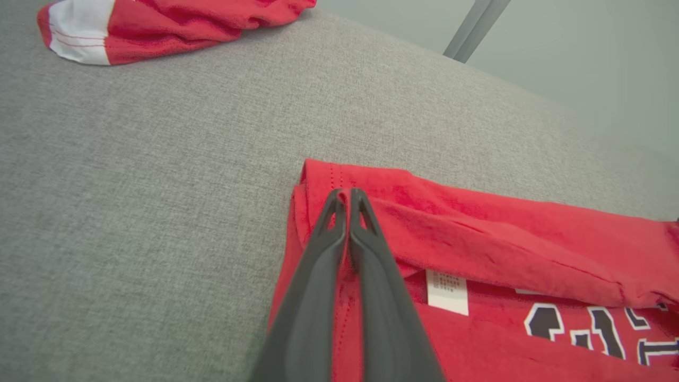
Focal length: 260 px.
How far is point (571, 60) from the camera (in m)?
0.582
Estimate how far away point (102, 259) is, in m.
0.106
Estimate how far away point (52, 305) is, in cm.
9.4
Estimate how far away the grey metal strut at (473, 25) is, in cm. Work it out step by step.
Real span: about 6.1 cm
Endpoints: (464, 18), (486, 34)
Span in pixels = sqrt((486 - 464)^2 + (34 - 18)^2) = 27 px
Distance = focal length * real span / span in pixels = 260 * 6.1 / 27 = 58.7 cm
